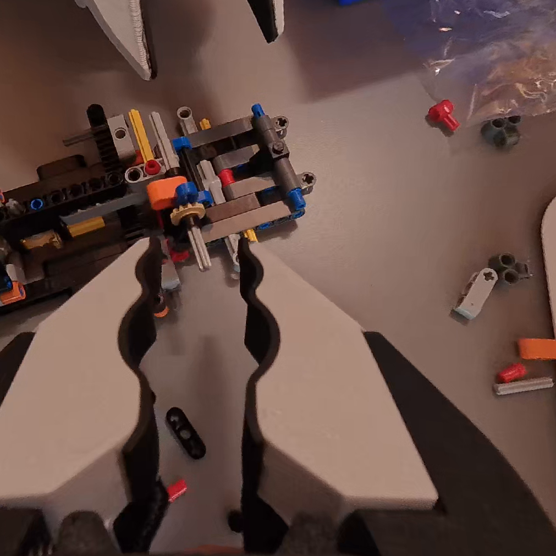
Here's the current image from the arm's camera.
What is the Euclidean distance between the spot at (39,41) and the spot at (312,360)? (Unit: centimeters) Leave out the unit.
23.3

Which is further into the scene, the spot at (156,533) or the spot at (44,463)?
spot at (156,533)

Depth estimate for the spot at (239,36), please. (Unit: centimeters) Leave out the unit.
23.7

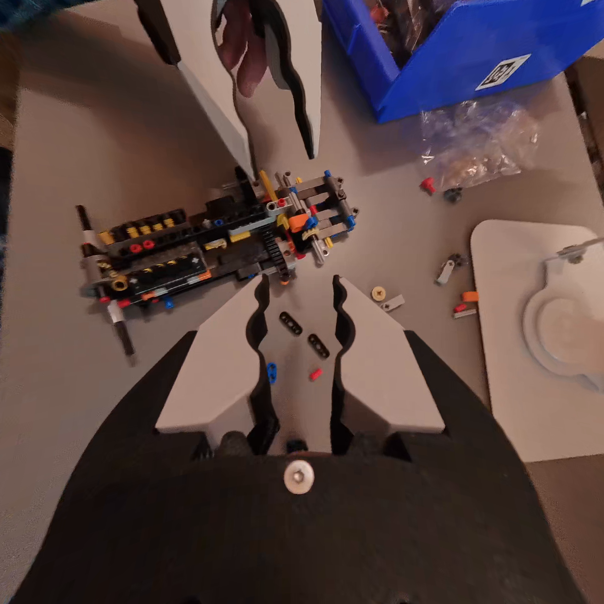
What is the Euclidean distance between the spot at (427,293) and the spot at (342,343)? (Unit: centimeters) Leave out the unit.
16.2

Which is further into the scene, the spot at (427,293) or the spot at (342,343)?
spot at (427,293)

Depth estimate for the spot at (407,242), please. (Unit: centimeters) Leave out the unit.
24.3

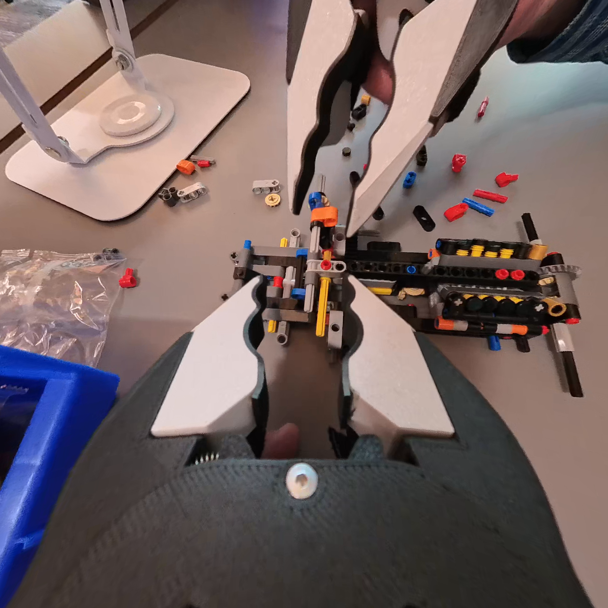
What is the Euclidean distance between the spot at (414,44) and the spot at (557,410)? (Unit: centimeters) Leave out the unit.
19.7

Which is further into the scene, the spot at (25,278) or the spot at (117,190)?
spot at (117,190)

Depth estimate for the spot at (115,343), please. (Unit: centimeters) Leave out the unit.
17.4

